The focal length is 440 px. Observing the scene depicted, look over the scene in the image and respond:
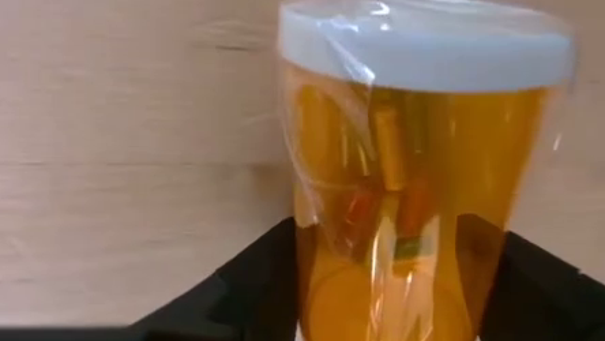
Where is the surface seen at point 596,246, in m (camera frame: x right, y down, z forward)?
(0.081, 0.021, 0.114)

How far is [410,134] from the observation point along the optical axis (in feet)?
0.25

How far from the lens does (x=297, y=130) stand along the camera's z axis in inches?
3.43

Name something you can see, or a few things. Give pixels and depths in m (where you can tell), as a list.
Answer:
- white cap [428,40]
- translucent orange medicine bottle [414,156]: 0.076 m

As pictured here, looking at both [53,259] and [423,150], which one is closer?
[423,150]

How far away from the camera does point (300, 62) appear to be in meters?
0.08

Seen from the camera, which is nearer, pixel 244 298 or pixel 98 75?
pixel 244 298

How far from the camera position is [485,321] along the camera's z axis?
85 mm

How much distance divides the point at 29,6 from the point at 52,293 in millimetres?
63

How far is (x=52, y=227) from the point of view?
0.10 metres

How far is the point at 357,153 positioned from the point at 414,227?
1.6cm

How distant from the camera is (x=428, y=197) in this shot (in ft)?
0.25

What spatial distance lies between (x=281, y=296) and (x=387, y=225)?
22 mm

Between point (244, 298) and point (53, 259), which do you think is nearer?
point (244, 298)

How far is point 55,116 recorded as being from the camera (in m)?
0.09

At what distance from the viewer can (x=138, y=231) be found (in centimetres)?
10.2

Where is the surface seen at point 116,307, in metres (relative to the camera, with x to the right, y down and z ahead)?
(-0.043, 0.032, 0.110)

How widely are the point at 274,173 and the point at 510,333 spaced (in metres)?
0.06
